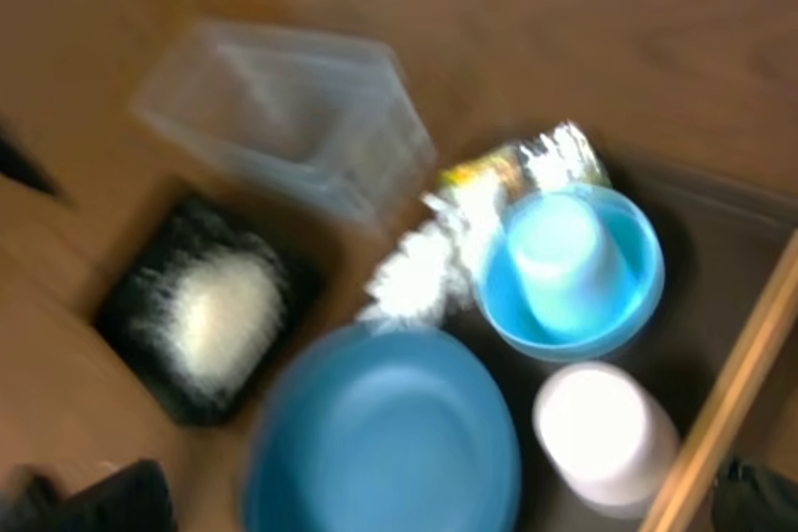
fingertip distance (the black tray seen at x=727, y=223) = 34.7 centimeters
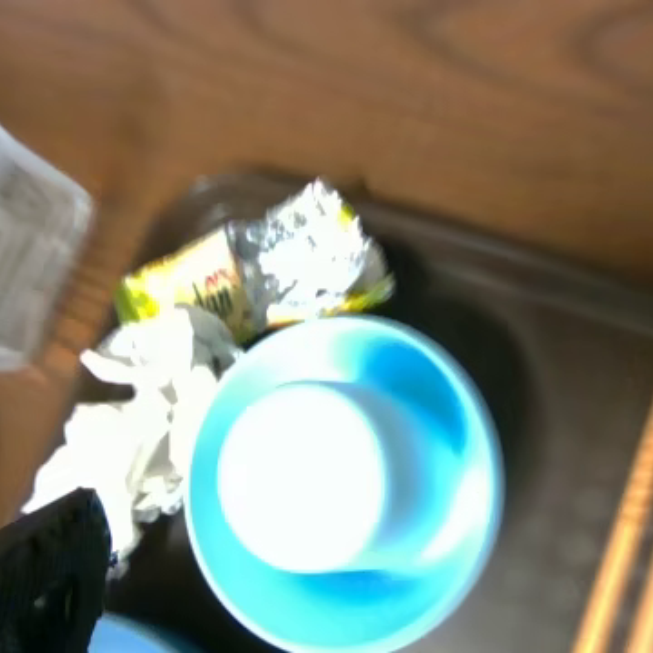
fingertip distance (the white cup) = 7.8 centimeters
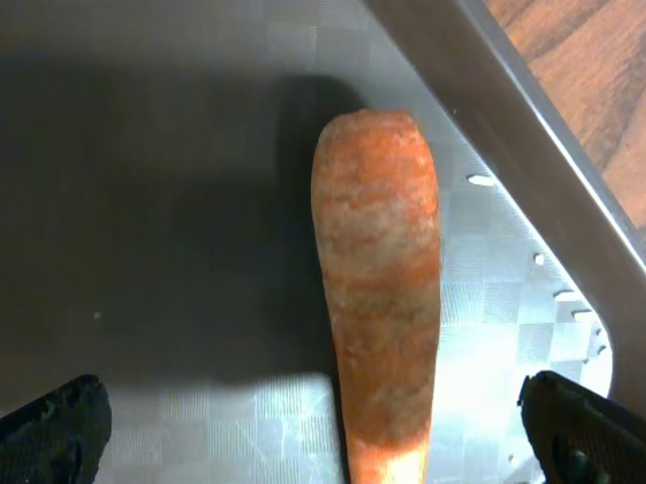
fingertip distance (the carrot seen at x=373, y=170) = 5.1 centimeters
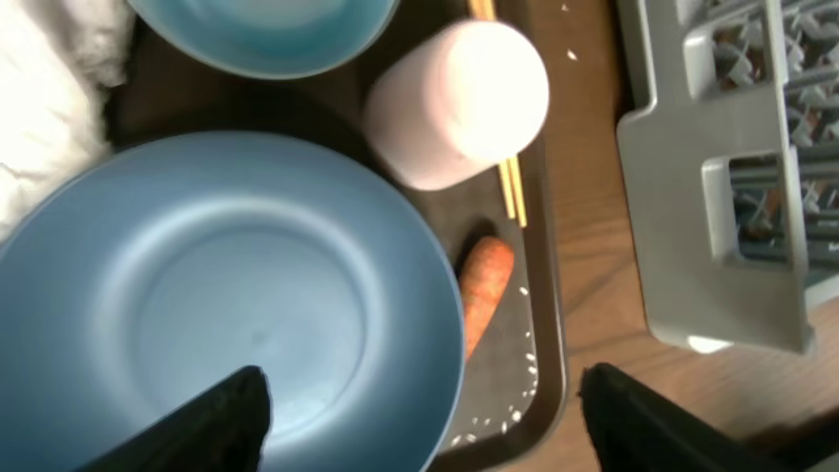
fingertip distance (the black tray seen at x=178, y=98) = 19.4 centimeters
